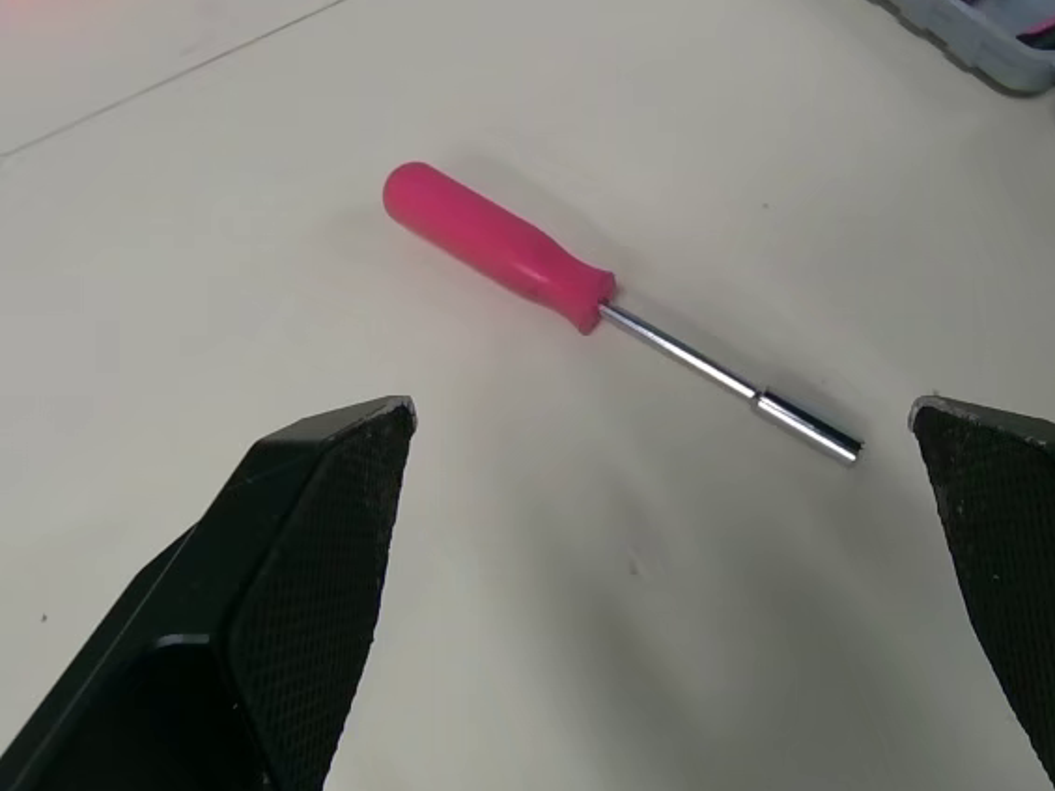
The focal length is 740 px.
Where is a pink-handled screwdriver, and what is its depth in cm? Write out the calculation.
Position in the image: (492, 239)
Edges: (387, 179), (857, 455)
Span in the image = √((857 − 387)² + (455 − 179)²) = 545 px
Physical span ≈ 16.9 cm
Distance = focal length × physical span ÷ span in the image = 740 × 16.9 ÷ 545 = 22.9 cm
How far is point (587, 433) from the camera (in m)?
0.21
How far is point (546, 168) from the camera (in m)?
0.26
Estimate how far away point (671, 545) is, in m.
0.19
